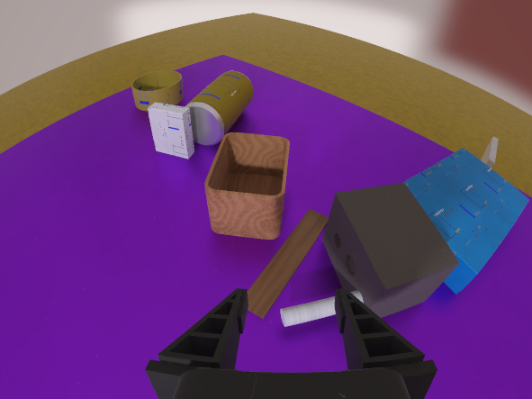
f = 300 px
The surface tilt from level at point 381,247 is 0 deg.
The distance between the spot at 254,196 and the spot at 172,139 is 17 centimeters.
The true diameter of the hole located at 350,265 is 2 centimeters.
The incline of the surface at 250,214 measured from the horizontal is 90 deg.
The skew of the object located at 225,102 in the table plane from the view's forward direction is 15 deg.
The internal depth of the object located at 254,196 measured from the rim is 6 centimeters.
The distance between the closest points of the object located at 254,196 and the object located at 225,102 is 5 centimeters.
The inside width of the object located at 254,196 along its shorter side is 7 centimeters.
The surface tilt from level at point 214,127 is 89 deg.
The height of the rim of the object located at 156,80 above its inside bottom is 3 centimeters.
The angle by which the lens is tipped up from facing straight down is 44 deg.
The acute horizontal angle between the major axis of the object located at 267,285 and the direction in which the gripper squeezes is 61 deg.
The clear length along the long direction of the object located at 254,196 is 9 centimeters.
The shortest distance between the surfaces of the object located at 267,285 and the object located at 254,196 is 1 centimeter.
